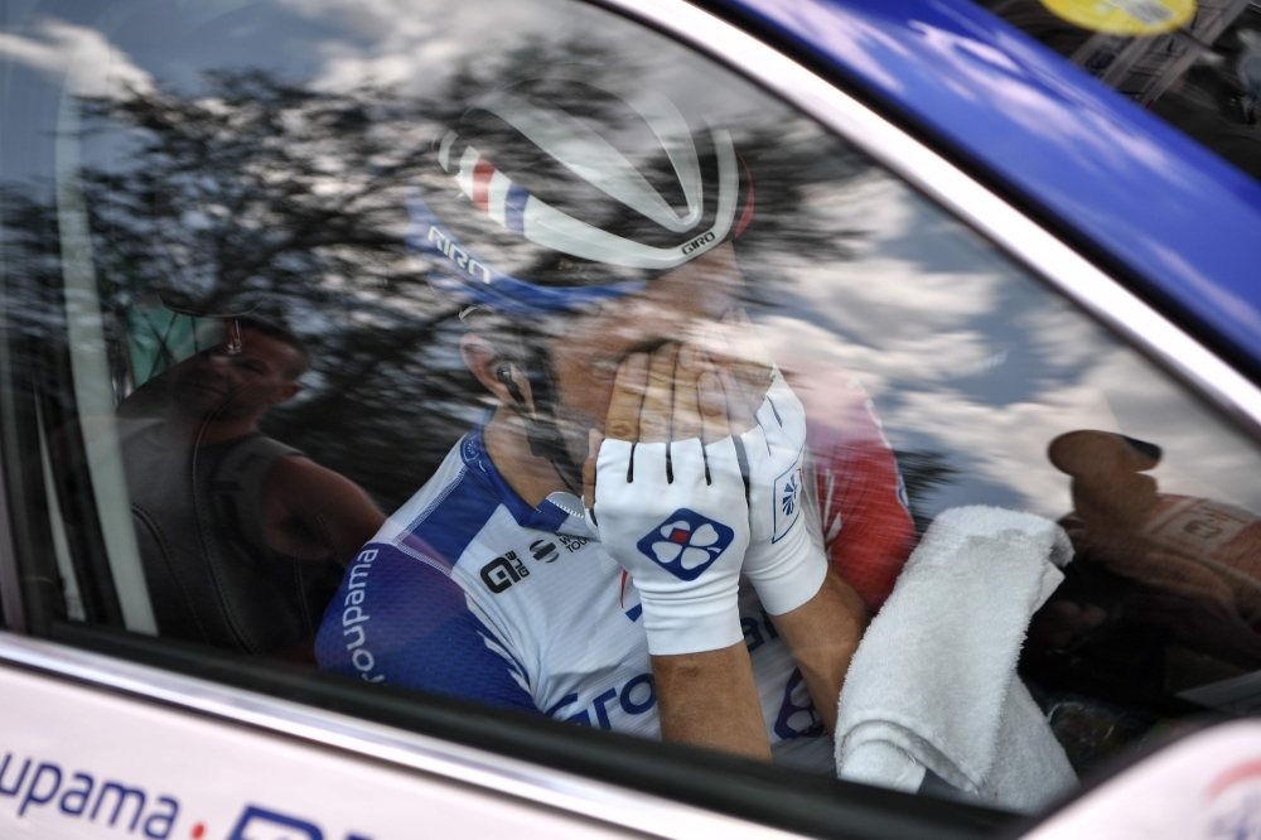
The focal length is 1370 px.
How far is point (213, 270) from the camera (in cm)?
102.3
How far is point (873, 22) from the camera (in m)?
0.798
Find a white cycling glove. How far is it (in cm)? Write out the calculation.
Position in the image: (781, 503)
Endpoints: (773, 370), (786, 612)
Size in pixels = sqrt((786 - 773)^2 + (612 - 370)^2) = 242 px
True size: about 16.8 cm
Depth = focal length * true size / size in pixels = 1370 * 16.8 / 242 = 95.1 cm
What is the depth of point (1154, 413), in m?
0.780
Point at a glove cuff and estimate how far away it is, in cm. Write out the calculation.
Position in the image: (691, 626)
Endpoints: (643, 628), (739, 623)
Size in pixels = sqrt((739 - 643)^2 + (628 - 623)^2) = 96 px
True size: about 6.7 cm
Depth = focal length * true size / size in pixels = 1370 * 6.7 / 96 = 95.6 cm
